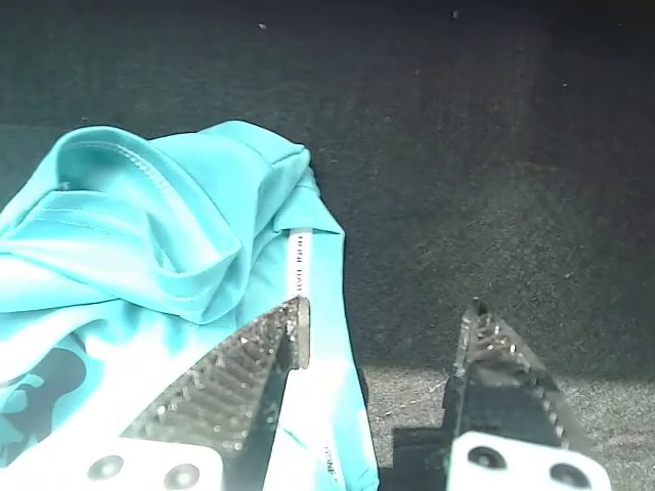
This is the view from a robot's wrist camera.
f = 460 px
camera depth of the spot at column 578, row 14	8.4 inches
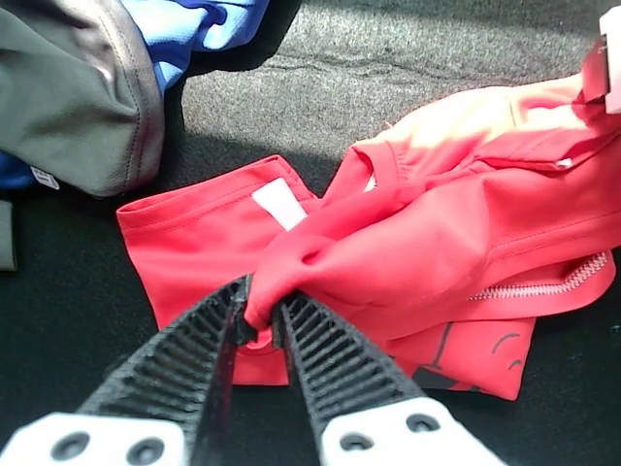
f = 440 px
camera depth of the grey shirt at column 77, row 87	9.0 inches
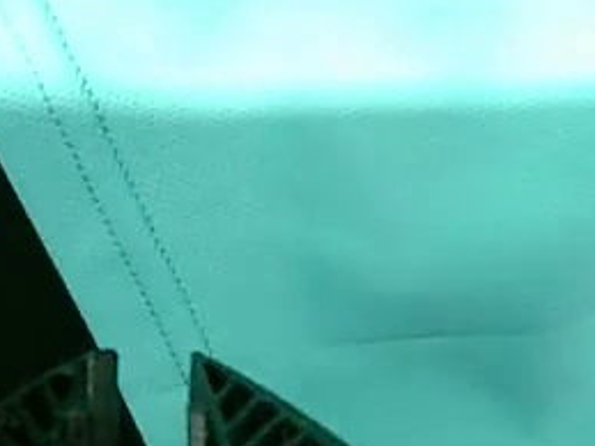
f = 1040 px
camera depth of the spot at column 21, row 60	7.1 inches
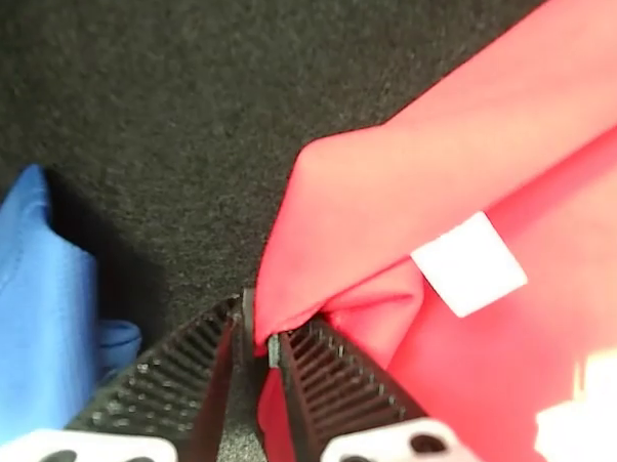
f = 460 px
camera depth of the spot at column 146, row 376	3.6 inches
